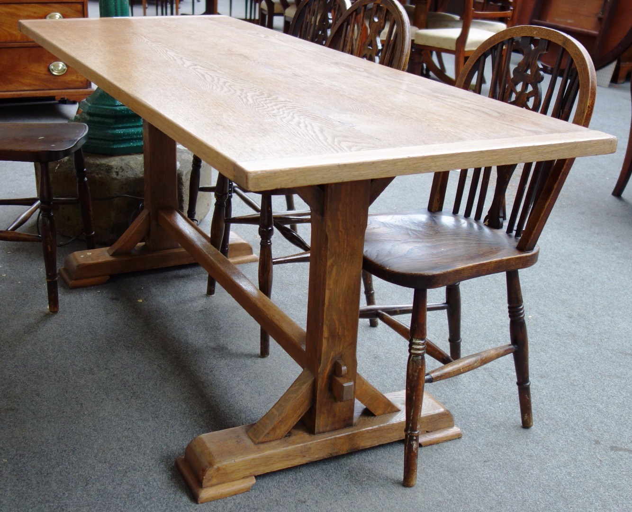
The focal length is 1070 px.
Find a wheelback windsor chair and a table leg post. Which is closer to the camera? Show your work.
Wheelback windsor chair: at (480, 219), depth ≈ 240.5 cm
Table leg post: at (335, 297), depth ≈ 205.4 cm
Depths: 205.4 < 240.5
Closer: table leg post
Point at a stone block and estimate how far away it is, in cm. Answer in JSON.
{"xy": [117, 185], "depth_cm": 308.3}
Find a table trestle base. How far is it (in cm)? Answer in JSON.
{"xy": [300, 447], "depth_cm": 214.9}
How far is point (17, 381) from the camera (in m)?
2.393
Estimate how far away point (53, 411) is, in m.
2.301
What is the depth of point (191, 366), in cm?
251.4
